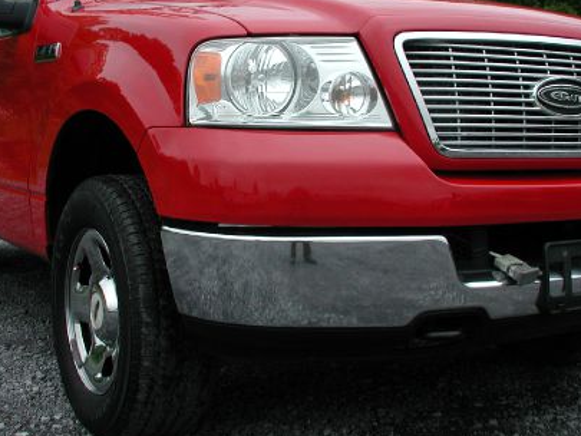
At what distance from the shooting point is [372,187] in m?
1.96

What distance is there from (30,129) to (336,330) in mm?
1494

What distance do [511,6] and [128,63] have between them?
3.90 ft

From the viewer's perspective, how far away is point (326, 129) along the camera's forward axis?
2022 mm

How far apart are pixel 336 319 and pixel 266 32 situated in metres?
0.73

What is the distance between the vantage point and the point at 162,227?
84.5 inches

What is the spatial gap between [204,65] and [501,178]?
81 cm

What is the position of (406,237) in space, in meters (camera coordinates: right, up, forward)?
(0.27, -0.04, 1.99)

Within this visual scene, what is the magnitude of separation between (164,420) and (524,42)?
142 centimetres

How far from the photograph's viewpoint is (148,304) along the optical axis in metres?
2.24

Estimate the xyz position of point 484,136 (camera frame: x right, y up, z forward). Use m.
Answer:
(0.49, 0.20, 2.14)

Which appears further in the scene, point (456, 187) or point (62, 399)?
point (62, 399)

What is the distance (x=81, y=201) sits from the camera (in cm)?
254

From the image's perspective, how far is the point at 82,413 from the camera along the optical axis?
8.47 feet

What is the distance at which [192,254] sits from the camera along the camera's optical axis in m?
2.06

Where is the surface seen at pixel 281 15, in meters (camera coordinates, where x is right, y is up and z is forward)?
(-0.02, 0.53, 2.21)

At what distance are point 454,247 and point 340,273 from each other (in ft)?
1.08

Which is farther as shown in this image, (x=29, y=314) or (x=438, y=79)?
(x=29, y=314)

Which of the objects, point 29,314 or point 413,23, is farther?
point 29,314

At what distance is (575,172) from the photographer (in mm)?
2314

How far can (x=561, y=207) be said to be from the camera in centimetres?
216

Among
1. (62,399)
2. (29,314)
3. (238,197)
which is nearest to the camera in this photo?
(238,197)

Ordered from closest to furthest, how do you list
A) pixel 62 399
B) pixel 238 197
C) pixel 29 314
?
1. pixel 238 197
2. pixel 62 399
3. pixel 29 314
